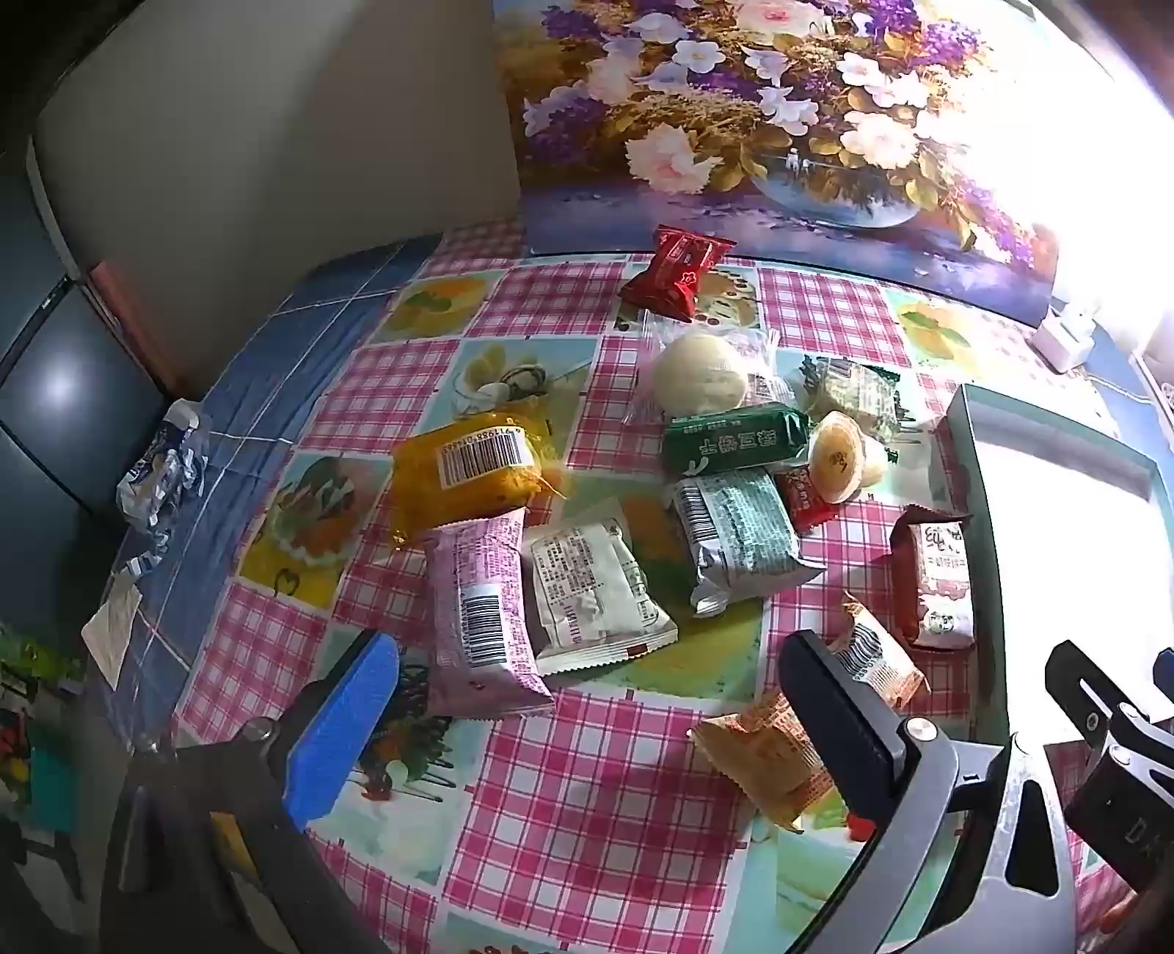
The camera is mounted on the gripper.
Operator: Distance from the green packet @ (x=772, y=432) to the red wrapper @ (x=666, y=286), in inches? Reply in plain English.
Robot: The real-world distance between the red wrapper @ (x=666, y=286) and the green packet @ (x=772, y=432) is approximately 6.7 inches.
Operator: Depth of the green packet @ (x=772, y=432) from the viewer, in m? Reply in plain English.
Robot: Looking through the camera, the green packet @ (x=772, y=432) is about 0.207 metres away.
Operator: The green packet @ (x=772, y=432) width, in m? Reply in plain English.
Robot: To grasp the green packet @ (x=772, y=432), the gripper must open about 0.029 metres.
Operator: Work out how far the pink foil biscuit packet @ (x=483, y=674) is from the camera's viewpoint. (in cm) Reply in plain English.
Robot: The z-distance from the camera to the pink foil biscuit packet @ (x=483, y=674) is 17.8 centimetres.
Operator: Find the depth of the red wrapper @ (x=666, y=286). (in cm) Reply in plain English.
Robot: The red wrapper @ (x=666, y=286) is at a depth of 31.2 centimetres.
